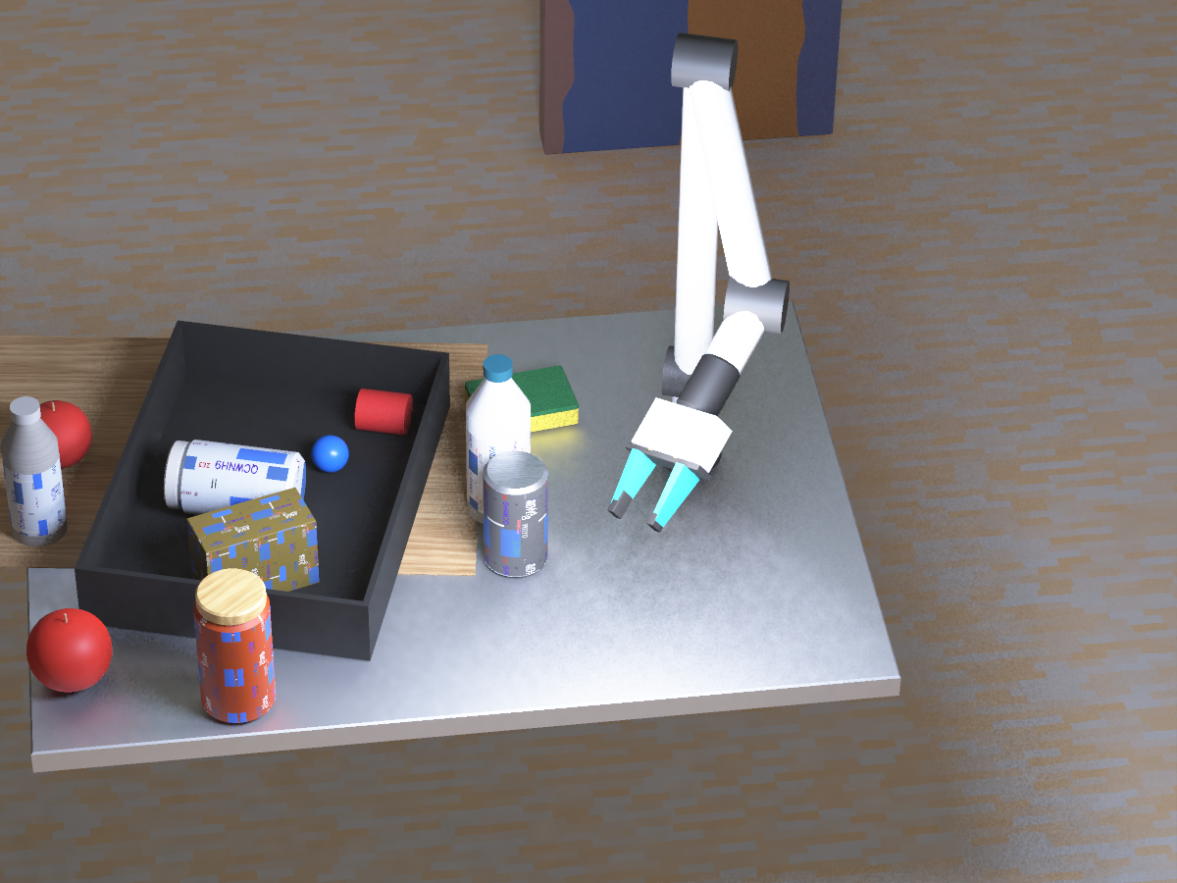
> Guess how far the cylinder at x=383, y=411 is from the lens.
Around 3.76 metres
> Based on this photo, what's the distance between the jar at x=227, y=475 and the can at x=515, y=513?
Around 0.31 metres
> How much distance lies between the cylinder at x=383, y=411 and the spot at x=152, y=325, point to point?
Around 1.24 metres
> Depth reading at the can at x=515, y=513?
Around 3.57 metres
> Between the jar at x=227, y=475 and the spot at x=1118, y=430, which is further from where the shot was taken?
The spot at x=1118, y=430
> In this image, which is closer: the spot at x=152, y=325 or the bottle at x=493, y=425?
The bottle at x=493, y=425
